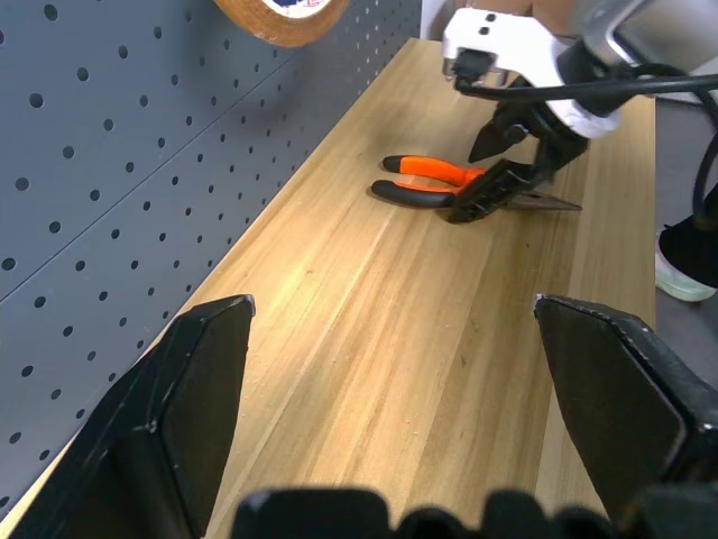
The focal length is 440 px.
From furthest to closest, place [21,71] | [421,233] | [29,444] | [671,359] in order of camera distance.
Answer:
[421,233], [29,444], [21,71], [671,359]

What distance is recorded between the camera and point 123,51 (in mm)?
205

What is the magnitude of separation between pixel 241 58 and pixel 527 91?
176 mm

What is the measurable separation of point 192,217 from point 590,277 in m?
0.27

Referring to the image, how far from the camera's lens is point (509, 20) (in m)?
0.25

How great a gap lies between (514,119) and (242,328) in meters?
0.25

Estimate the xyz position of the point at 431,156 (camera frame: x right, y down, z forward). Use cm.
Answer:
(6.1, -9.8, 37.5)

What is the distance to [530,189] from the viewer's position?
0.30m

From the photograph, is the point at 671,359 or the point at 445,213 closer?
the point at 671,359

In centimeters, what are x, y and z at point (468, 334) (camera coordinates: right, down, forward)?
(6.9, 3.9, 28.0)

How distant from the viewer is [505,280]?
306 mm

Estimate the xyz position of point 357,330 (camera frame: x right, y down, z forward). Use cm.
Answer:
(-0.1, 3.7, 28.3)

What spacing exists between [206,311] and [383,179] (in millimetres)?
310

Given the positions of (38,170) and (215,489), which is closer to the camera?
(215,489)

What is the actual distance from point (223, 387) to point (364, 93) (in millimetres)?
444

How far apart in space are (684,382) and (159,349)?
82mm

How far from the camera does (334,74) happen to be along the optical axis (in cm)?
40.4

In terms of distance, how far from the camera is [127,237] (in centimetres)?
23.8

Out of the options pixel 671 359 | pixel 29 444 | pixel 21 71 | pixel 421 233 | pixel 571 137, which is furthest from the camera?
pixel 421 233

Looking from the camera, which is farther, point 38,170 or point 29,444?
point 29,444

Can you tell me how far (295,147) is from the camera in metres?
0.38

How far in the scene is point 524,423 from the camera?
242 millimetres

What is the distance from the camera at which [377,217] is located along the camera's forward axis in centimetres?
35.0
